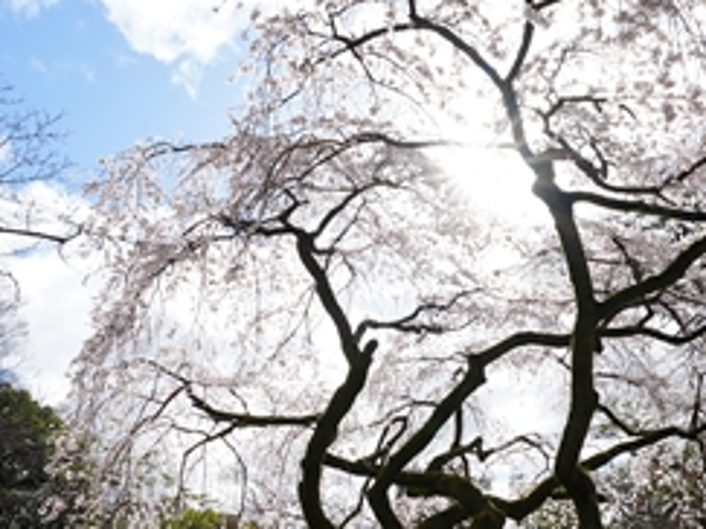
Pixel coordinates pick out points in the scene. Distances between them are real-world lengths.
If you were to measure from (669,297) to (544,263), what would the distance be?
6.45 feet

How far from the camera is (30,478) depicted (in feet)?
73.6

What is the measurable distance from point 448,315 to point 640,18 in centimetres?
502

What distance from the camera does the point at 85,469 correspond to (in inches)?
381

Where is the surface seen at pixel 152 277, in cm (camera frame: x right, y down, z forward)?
(-169, 14, 746)

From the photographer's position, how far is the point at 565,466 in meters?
6.07

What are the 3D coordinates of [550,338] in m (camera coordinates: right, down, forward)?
(1.94, 0.72, 7.70)

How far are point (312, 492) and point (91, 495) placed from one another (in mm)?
2970

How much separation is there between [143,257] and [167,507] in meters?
4.30

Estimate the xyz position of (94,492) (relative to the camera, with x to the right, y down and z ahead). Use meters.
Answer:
(-2.78, 2.54, 9.30)

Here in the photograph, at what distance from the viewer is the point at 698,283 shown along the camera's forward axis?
7.25 m

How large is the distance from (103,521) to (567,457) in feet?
19.8

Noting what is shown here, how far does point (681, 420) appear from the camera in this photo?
10149mm

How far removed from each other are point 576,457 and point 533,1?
330 centimetres

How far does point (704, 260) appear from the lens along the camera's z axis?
23.6 ft

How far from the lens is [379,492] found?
28.3 ft

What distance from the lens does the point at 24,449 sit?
22428mm

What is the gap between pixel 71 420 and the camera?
27.7 feet

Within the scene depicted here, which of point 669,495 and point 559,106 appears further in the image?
point 669,495
